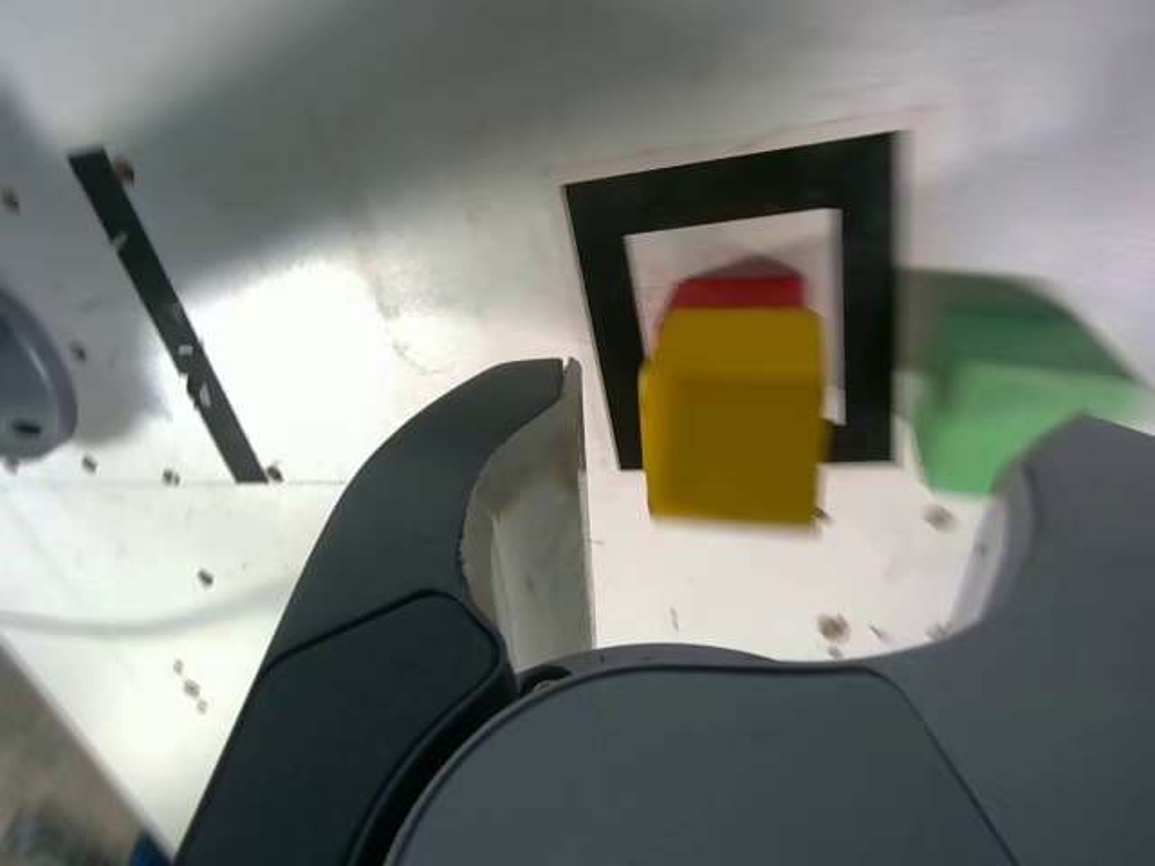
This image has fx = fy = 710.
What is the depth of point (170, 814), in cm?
56.5
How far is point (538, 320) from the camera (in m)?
0.245
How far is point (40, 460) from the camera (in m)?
0.365
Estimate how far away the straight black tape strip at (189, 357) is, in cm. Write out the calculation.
Real size: about 14.8 cm
Edges: (84, 152), (254, 482)
Size in the image = sqrt((254 - 84)^2 + (482 - 152)^2) = 371 px
Depth = focal length * real size / size in the image = 710 * 14.8 / 371 = 28.3 cm
